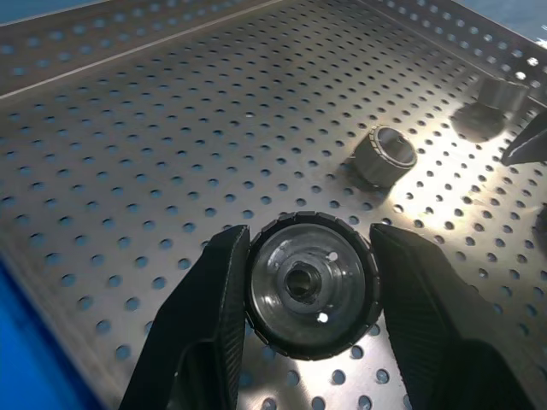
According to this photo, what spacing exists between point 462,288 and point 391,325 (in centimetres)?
2.3

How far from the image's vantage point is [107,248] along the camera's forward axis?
0.184 m

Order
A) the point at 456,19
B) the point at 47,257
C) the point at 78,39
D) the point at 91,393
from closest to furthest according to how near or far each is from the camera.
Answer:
the point at 91,393
the point at 47,257
the point at 78,39
the point at 456,19

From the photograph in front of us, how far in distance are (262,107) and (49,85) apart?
158 mm

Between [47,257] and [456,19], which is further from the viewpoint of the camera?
[456,19]

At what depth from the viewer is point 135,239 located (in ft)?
0.623

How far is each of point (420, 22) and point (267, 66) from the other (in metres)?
0.181

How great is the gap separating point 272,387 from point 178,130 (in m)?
0.178

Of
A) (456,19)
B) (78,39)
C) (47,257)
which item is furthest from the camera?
(456,19)

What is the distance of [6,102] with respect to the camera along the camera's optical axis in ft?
0.746

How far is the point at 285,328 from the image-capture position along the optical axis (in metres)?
0.091

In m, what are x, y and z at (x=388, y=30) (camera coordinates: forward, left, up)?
(0.359, -0.122, 0.191)

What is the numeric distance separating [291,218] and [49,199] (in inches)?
6.74

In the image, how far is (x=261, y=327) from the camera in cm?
9.2

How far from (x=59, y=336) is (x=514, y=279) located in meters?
0.261

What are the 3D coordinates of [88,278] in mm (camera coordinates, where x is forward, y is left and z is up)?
(174, 97, -37)

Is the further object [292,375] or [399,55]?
[399,55]

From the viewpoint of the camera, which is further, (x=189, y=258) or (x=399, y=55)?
(x=399, y=55)

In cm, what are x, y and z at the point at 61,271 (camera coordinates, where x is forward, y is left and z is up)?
(17.4, 11.1, -3.4)

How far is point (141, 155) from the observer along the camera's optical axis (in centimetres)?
22.4

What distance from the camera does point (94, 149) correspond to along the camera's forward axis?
8.74 inches

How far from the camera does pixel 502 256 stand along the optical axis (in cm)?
22.0

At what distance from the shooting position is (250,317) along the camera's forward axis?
0.306ft
